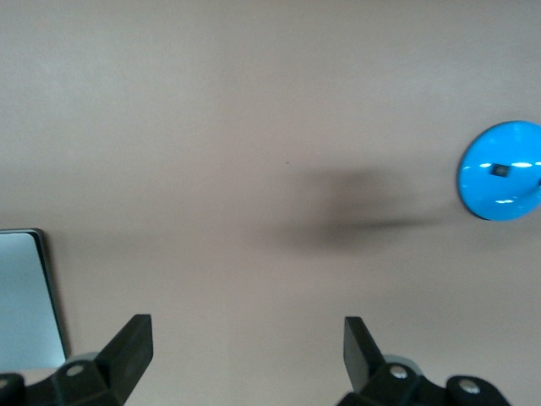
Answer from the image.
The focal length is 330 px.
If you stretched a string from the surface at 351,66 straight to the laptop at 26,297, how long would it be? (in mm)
531
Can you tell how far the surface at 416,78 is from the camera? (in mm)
421
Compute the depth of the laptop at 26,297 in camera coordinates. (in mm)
444
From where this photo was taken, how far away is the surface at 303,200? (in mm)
451
